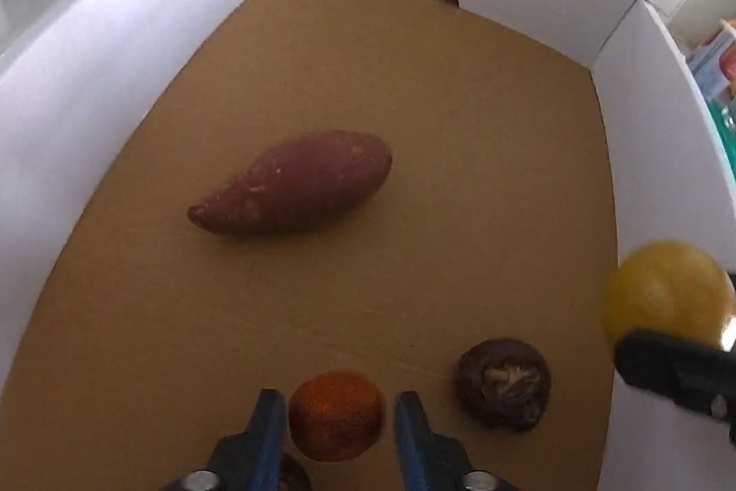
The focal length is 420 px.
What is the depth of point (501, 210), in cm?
20.4
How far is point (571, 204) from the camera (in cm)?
21.5
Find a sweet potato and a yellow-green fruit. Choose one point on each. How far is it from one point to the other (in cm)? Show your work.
Sweet potato: at (308, 179), depth ≈ 16.2 cm
Yellow-green fruit: at (671, 289), depth ≈ 9.0 cm
Offset across the image ≈ 11.5 cm
Depth offset = 16.2 - 9.0 = 7.2 cm
Distance = √(offset across the image² + depth offset²) = √(11.5² + 7.2²) = 13.6 cm
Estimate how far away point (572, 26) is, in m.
0.243
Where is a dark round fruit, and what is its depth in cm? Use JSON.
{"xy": [503, 377], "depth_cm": 14.8}
